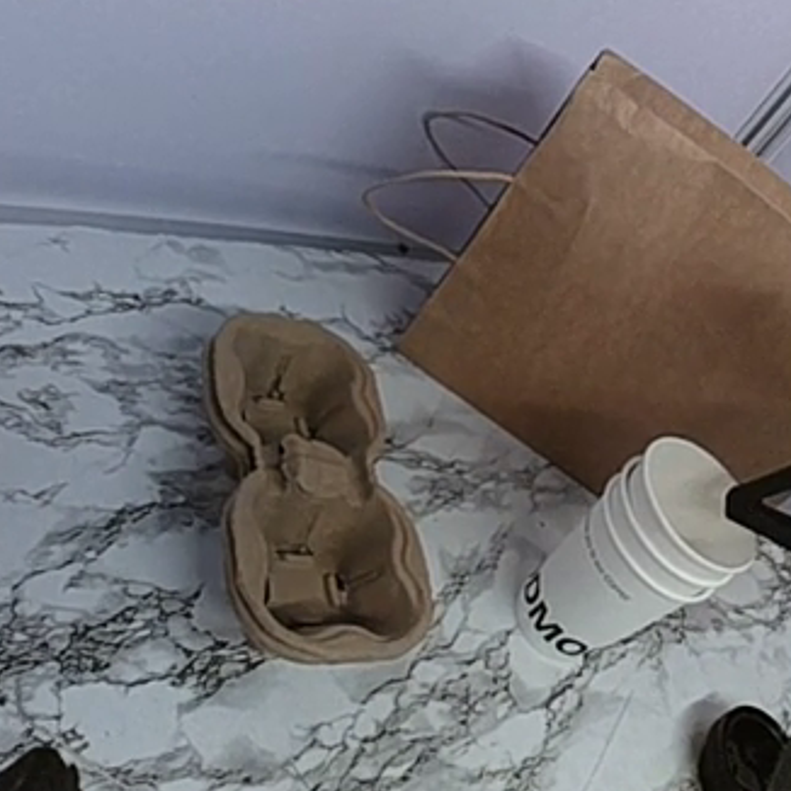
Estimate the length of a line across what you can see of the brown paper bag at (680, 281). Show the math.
Actual size ≈ 27.7 cm
Edge pixels: (547, 457), (768, 168)
Size in the image = √((768 - 547)² + (457 - 168)²) = 364 px
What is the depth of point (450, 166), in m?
0.69
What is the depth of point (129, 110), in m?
0.52
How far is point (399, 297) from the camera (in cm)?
67.4
